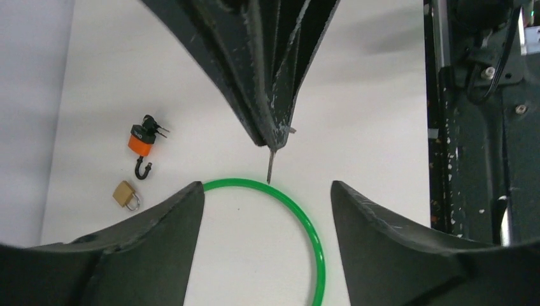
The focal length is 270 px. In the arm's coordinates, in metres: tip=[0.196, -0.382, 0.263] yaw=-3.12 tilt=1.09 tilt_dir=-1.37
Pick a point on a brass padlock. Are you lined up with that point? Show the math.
Brass padlock: pixel (125, 194)
Where the gripper would land if lowered vertically: (328, 195)
Gap right in the image ≈ -0.352 m
Gap up in the image ≈ 0.006 m
Image right, in the arm's axes = (cos(yaw), sin(yaw)) = (cos(-3.12), sin(-3.12)) = (-1.000, -0.022)
Image up, in the arm's axes = (-sin(yaw), cos(yaw)) = (0.022, -1.000)
Move = gap right × image right + gap up × image up = -0.352 × (-1.000, -0.022) + 0.006 × (0.022, -1.000) = (0.352, 0.002) m
New position = tip + move = (0.196, -0.382) + (0.352, 0.002) = (0.548, -0.380) m
Length of the move = √(0.352² + 0.002²) = 0.352 m
Lined up (within 0.02 m)? 0.352 ≥ 0.02, so no
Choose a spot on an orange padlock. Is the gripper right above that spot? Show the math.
Orange padlock: pixel (140, 142)
Where the gripper would land if lowered vertically: (328, 195)
Gap right in the image ≈ -0.314 m
Gap up in the image ≈ 0.095 m
Image right, in the arm's axes = (cos(yaw), sin(yaw)) = (cos(-3.12), sin(-3.12)) = (-1.000, -0.022)
Image up, in the arm's axes = (-sin(yaw), cos(yaw)) = (0.022, -1.000)
Move = gap right × image right + gap up × image up = -0.314 × (-1.000, -0.022) + 0.095 × (0.022, -1.000) = (0.316, -0.088) m
New position = tip + move = (0.196, -0.382) + (0.316, -0.088) = (0.512, -0.470) m
Length of the move = √(0.316² + (-0.088)²) = 0.328 m
Lined up (within 0.02 m)? 0.328 ≥ 0.02, so no
